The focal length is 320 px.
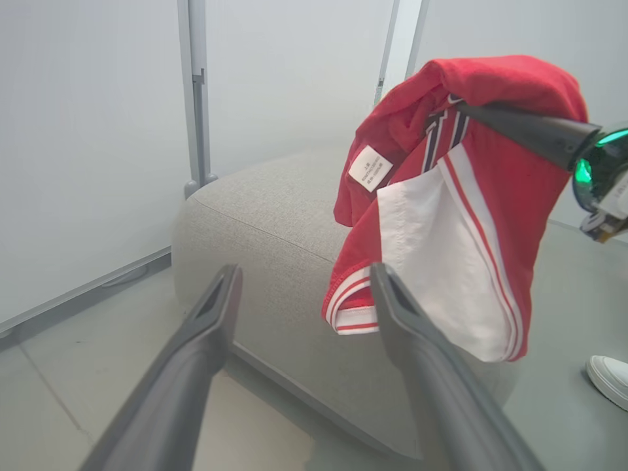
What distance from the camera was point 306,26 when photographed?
100.8 centimetres

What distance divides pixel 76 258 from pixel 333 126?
1.10 m

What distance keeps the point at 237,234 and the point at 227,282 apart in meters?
0.39

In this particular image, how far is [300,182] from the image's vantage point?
0.55 metres

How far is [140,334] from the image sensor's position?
2.217 ft

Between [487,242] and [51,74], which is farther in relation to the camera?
[51,74]

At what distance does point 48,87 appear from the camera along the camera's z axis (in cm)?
50.4

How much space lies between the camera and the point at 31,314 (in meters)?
0.62

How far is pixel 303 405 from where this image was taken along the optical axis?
1.900ft

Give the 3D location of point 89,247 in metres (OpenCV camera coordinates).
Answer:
(-0.482, 0.026, 0.677)

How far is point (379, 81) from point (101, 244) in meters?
1.52

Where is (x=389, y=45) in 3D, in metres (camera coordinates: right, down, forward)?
(0.359, -0.902, 1.486)

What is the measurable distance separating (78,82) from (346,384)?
2.180ft

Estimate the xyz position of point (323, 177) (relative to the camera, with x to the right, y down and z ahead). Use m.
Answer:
(0.017, -0.103, 0.568)

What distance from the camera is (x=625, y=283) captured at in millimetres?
1066

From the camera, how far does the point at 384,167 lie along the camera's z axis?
0.23 metres

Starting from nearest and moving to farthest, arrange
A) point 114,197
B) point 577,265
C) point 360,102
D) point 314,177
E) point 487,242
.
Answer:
point 487,242
point 314,177
point 114,197
point 577,265
point 360,102

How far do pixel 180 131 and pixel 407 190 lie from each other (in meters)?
0.71

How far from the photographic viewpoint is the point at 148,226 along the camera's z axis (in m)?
0.79

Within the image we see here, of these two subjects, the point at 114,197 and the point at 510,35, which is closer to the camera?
the point at 114,197

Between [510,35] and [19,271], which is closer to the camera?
[19,271]

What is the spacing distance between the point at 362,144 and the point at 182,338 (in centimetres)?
20.0

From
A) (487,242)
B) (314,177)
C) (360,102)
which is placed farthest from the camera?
(360,102)
